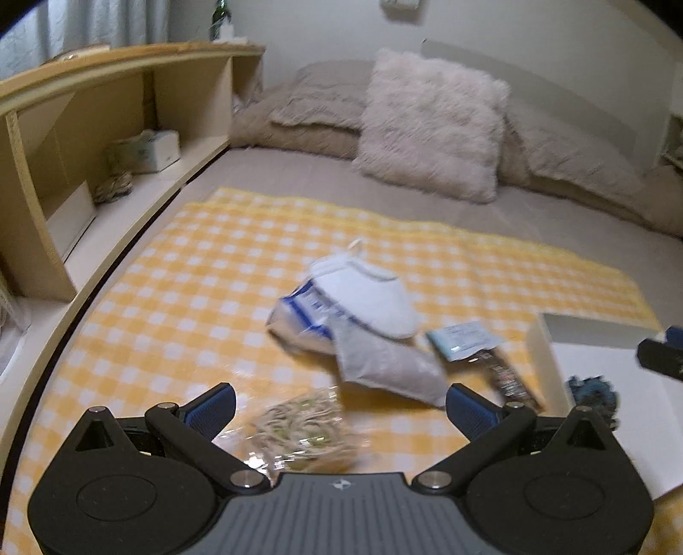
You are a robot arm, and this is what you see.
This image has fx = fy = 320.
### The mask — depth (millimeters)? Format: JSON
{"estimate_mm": 334}

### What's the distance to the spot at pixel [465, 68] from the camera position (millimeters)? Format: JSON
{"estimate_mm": 587}

